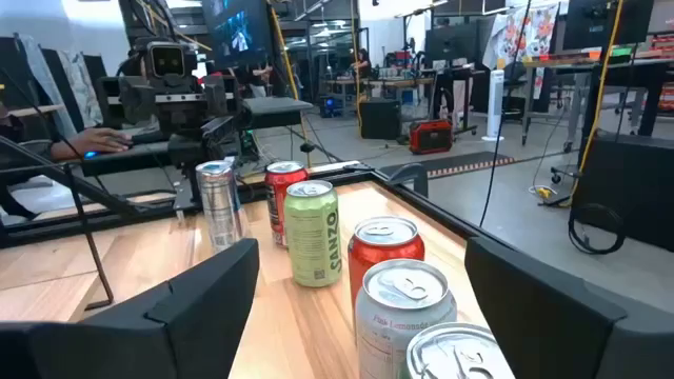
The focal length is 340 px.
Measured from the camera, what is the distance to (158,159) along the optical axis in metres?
1.022

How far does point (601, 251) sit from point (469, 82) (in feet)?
10.322

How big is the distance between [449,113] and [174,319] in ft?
15.679

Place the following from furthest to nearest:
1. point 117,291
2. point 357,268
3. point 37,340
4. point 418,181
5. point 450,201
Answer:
point 450,201 > point 418,181 > point 117,291 > point 357,268 > point 37,340

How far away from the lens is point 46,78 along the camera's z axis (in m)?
3.742

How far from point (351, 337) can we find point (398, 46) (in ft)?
17.570

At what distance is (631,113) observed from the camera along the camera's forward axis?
2633 mm

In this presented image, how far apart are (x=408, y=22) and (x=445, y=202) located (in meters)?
3.400

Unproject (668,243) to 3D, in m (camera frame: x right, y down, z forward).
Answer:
(1.724, 0.268, 1.747)

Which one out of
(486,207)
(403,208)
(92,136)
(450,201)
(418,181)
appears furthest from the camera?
(450,201)

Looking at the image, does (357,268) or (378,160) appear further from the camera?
(378,160)

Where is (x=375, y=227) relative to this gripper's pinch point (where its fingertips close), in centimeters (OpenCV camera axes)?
(2.5, 1.3, 18.7)

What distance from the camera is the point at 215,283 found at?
0.077 m

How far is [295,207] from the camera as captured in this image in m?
0.386

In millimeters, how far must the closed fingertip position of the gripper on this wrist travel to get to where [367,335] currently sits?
125

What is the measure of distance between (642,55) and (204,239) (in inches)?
124.94

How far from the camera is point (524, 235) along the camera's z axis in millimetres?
2068

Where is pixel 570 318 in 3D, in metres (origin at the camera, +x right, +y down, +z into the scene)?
(0.046, 0.025, 0.065)

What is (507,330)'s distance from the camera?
86 millimetres

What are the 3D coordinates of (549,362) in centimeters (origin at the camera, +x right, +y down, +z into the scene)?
(4.6, 3.6, 7.1)

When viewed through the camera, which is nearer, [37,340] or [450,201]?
[37,340]

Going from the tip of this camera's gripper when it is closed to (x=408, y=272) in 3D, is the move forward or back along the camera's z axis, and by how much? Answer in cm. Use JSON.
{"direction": "forward", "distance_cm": 11.6}

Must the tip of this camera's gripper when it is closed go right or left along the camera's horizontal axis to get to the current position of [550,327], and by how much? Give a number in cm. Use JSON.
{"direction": "right", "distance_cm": 3.5}

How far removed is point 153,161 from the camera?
3.369ft

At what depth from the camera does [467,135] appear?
4771 millimetres

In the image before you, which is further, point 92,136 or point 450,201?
point 450,201
